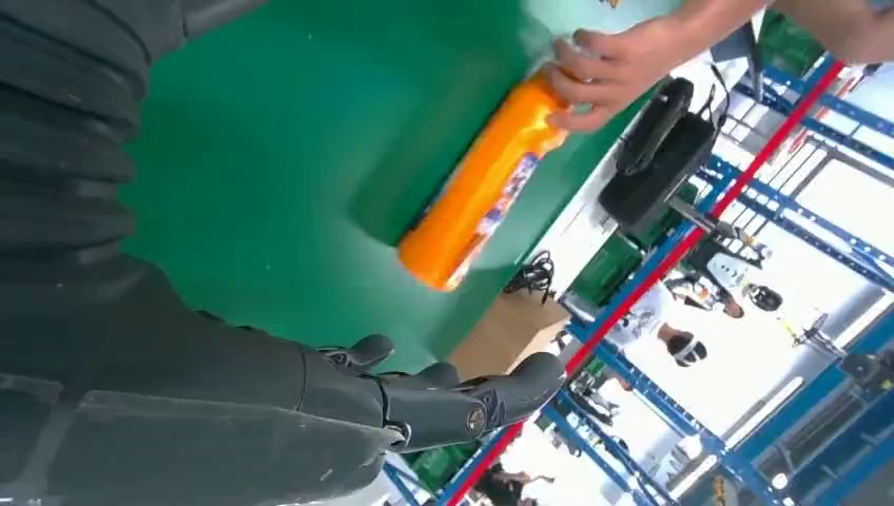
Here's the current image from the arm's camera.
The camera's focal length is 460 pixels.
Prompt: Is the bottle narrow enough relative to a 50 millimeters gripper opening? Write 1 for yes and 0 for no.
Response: 0

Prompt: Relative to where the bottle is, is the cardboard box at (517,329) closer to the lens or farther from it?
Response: farther

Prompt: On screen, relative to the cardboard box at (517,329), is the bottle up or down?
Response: up

